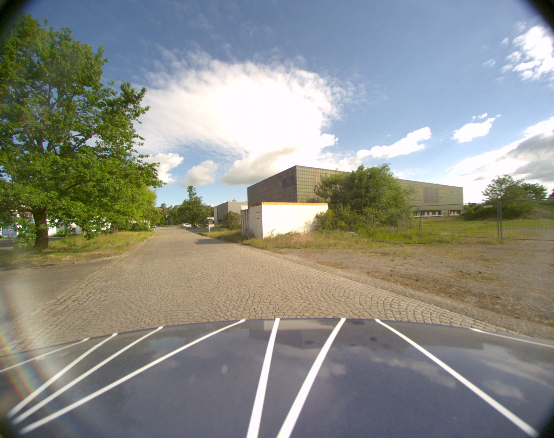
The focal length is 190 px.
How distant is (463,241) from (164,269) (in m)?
13.4

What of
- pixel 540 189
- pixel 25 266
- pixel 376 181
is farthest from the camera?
pixel 540 189

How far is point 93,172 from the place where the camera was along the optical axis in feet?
28.7

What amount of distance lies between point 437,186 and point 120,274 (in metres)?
71.7

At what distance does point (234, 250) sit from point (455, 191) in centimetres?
7835

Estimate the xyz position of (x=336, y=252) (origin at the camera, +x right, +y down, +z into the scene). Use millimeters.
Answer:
(2686, 1458, 8994)

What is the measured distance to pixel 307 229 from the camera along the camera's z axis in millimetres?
15452

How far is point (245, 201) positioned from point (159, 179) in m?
60.5

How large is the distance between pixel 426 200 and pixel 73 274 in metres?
66.1

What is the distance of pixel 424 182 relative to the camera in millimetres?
52061

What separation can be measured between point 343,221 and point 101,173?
1573cm

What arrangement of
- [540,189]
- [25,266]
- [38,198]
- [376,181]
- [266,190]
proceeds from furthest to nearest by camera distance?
[540,189] > [266,190] > [376,181] > [25,266] > [38,198]

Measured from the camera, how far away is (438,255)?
7.78 m

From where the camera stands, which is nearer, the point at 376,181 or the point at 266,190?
the point at 376,181

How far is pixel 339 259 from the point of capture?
7.57 meters

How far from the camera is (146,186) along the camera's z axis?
1124 cm

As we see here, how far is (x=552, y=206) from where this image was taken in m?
36.4

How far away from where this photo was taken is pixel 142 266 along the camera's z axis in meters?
8.01

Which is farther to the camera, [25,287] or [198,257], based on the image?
[198,257]

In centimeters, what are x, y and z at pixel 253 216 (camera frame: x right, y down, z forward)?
(-195, -33, 1520)

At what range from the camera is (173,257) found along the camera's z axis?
9.87m

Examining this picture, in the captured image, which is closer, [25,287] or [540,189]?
[25,287]

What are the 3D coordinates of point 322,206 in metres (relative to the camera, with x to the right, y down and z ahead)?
(3.73, -1.21, 16.21)
